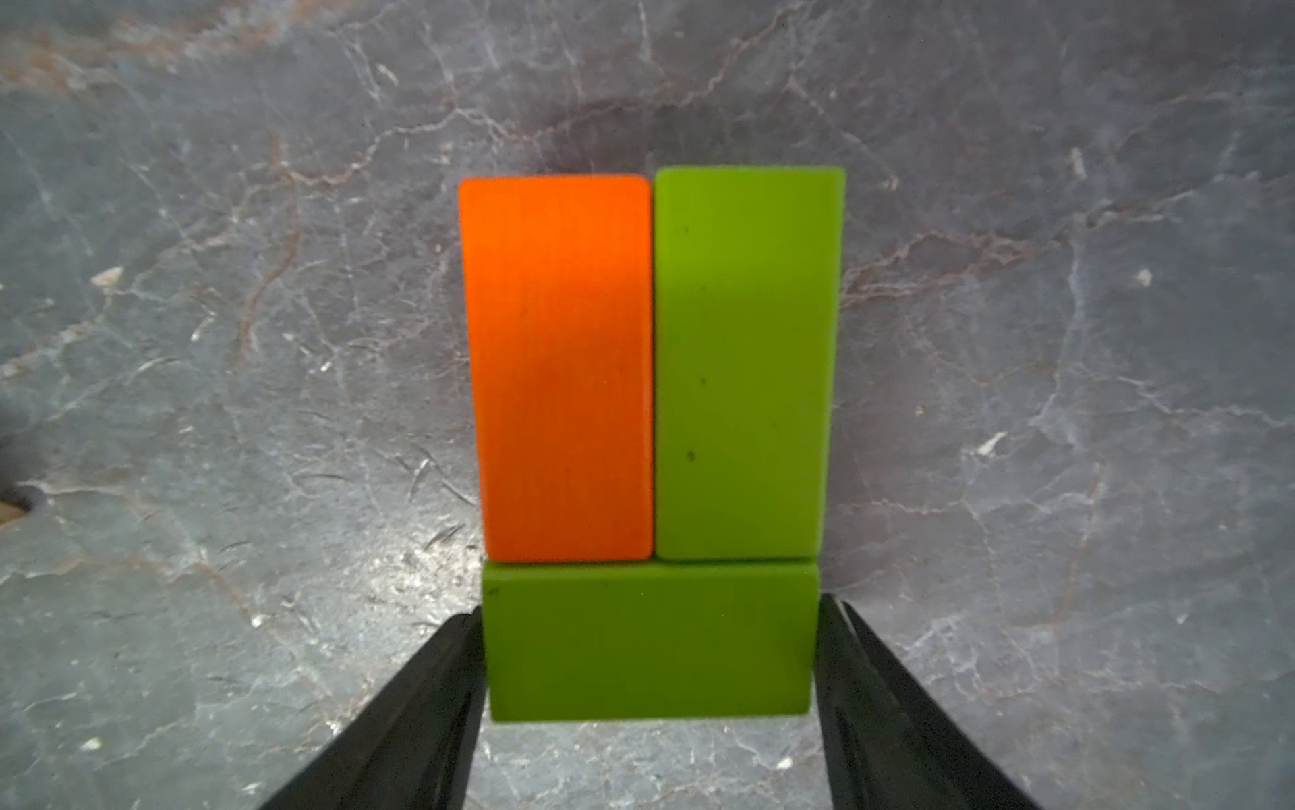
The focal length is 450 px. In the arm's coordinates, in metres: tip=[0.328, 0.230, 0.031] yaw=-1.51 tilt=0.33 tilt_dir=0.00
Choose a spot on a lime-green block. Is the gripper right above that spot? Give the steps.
Lime-green block: at (609, 639)
Where the gripper would land: (662, 656)
Offset right in the picture ≈ -0.010 m
Offset up in the picture ≈ 0.010 m
Picture right, in the arm's axes = (cos(yaw), sin(yaw)) = (cos(-1.51), sin(-1.51)) = (0.061, -0.998)
Picture up, in the arm's axes = (-sin(yaw), cos(yaw)) = (0.998, 0.061)
Move = offset right × picture right + offset up × picture up = -0.010 × (0.061, -0.998) + 0.010 × (0.998, 0.061) = (0.009, 0.011) m
Goal = tip + move = (0.328, 0.230) + (0.009, 0.011) = (0.337, 0.241) m
Length of the move = √(0.009² + 0.011²) = 0.014 m
Lined up (within 0.02 m)? 0.014 < 0.02, so yes
